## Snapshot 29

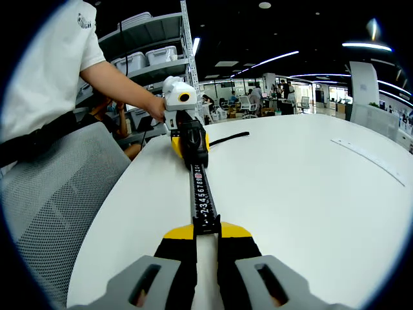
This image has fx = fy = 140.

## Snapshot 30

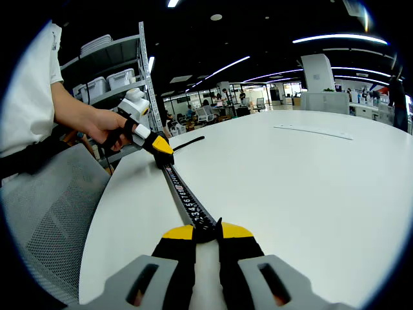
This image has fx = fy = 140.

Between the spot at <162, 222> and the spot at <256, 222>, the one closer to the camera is the spot at <256, 222>.
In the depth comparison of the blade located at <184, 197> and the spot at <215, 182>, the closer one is the blade located at <184, 197>.
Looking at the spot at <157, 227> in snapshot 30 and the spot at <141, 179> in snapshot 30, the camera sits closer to the spot at <157, 227> in snapshot 30.
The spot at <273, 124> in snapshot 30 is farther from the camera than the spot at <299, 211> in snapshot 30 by 382 millimetres.
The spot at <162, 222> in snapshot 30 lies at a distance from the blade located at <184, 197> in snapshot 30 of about 43 millimetres.
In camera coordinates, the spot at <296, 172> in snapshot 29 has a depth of 192 millimetres.
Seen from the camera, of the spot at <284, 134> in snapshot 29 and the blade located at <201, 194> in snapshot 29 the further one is the spot at <284, 134> in snapshot 29.
